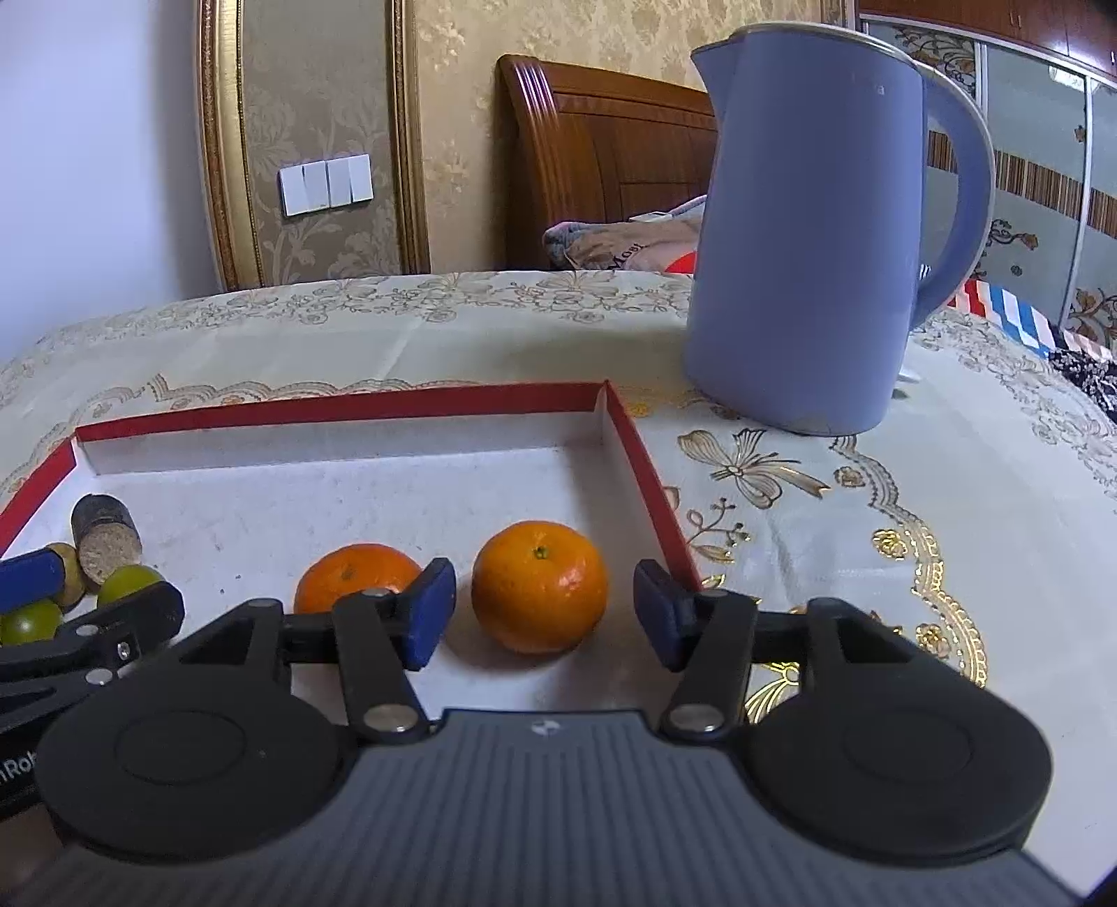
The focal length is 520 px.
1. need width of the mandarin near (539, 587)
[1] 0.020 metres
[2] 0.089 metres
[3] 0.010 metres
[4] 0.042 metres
4
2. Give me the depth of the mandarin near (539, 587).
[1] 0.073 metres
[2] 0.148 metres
2
